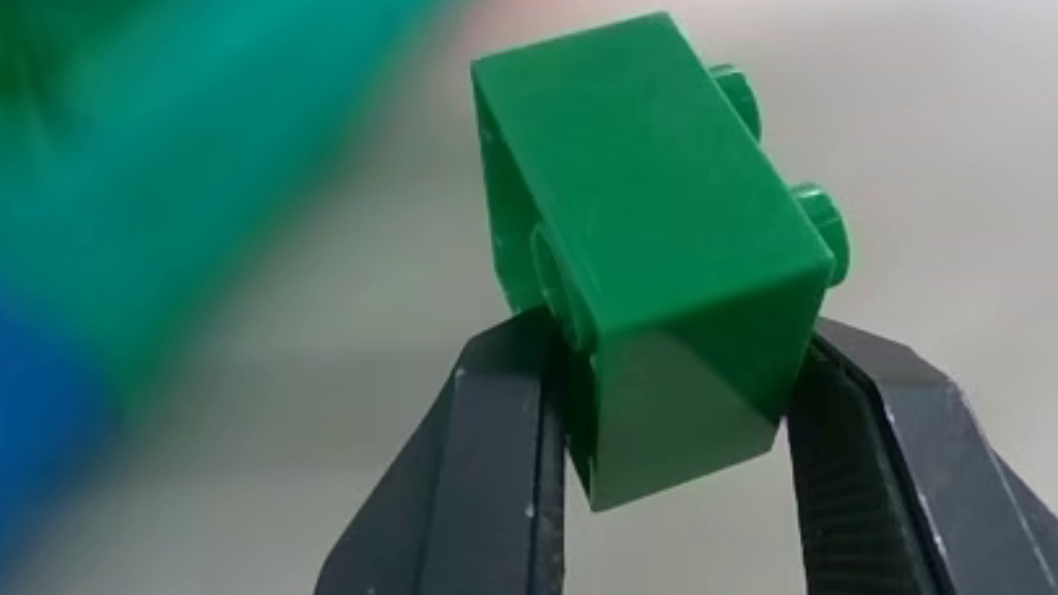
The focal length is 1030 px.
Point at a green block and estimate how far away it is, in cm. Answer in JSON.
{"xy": [653, 248], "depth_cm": 8.1}
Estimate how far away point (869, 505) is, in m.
0.073
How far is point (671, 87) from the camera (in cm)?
9.4
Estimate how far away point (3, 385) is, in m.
0.130
